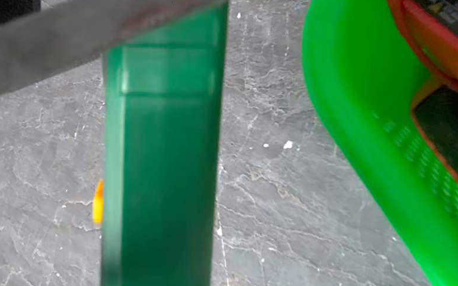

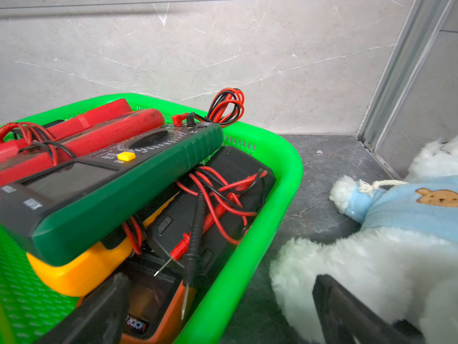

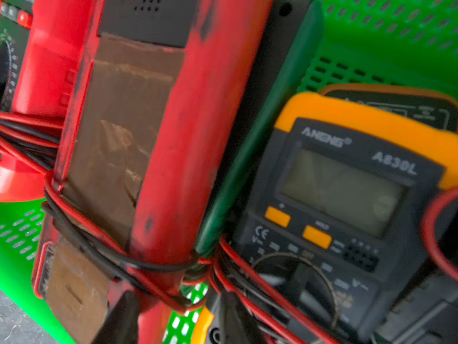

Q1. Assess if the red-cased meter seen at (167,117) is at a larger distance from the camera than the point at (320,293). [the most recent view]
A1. No

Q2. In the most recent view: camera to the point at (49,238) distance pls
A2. 11.2 cm

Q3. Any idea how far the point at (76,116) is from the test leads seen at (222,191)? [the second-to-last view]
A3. 24.4 cm

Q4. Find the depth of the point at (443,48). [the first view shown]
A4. 17.2 cm

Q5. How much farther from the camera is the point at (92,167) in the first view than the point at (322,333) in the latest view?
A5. 27.4 cm

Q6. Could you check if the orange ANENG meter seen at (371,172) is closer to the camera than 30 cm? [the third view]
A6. Yes

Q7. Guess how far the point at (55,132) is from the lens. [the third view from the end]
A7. 41.5 cm

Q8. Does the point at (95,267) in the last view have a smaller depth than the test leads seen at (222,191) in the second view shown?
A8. Yes

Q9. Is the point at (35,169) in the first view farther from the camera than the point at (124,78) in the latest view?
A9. Yes

